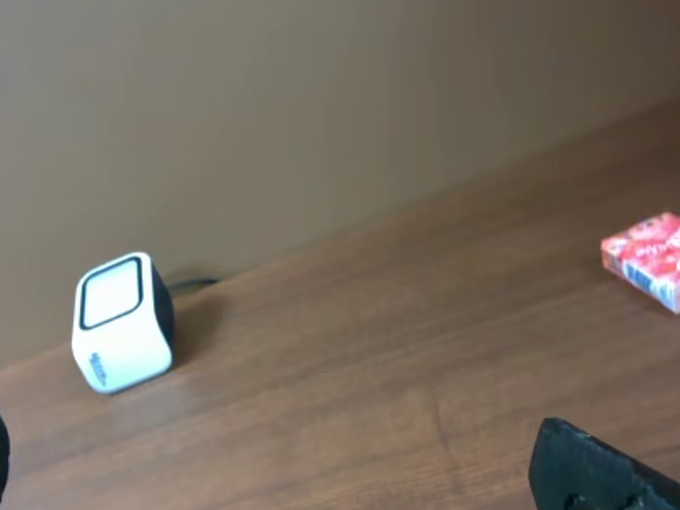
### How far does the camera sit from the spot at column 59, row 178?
56.7 centimetres

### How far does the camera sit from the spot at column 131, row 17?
51.4 centimetres

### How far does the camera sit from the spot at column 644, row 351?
34.9 centimetres

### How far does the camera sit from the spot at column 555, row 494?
9.3 centimetres

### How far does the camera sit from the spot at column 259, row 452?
37.8 centimetres

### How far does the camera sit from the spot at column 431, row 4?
55.7 centimetres

